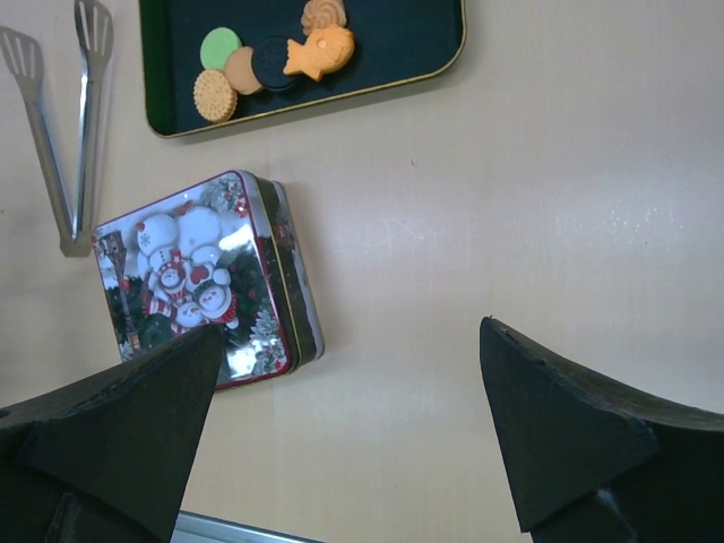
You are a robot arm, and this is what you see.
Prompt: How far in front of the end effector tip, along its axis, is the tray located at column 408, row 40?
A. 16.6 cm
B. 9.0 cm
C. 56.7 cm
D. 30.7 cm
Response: D. 30.7 cm

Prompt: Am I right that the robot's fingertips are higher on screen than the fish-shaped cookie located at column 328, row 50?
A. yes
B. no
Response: B. no

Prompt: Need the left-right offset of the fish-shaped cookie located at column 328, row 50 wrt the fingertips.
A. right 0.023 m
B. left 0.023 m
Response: B. left 0.023 m

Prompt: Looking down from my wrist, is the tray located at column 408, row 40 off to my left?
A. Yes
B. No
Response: B. No

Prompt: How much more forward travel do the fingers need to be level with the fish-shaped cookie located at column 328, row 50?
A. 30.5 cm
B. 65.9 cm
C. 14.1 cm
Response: A. 30.5 cm

